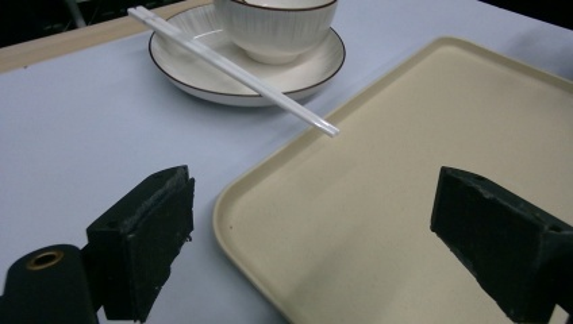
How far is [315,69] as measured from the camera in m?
0.297

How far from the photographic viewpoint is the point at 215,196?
202mm

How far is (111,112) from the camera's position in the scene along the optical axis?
0.806 feet

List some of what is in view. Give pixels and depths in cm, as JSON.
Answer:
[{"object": "tray", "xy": [406, 203], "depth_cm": 20.7}]

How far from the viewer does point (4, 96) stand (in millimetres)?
247

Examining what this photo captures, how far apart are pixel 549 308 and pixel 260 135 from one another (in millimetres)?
204

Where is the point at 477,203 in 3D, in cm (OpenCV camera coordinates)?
(5.2, 1.1, 7.9)

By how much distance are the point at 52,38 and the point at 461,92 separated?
47.2 centimetres

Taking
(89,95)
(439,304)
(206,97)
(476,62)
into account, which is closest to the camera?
(439,304)

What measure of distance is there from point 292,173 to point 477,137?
0.573 feet

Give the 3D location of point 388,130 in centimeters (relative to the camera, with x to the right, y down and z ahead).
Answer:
(8.9, -2.8, 25.7)

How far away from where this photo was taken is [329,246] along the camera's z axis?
0.182 m

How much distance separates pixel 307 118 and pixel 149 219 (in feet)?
0.504

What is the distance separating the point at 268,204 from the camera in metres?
0.197

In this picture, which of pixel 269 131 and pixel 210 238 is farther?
pixel 269 131

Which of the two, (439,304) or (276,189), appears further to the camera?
(276,189)

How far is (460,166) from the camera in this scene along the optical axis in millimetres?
234

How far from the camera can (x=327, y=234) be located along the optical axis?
0.186 m
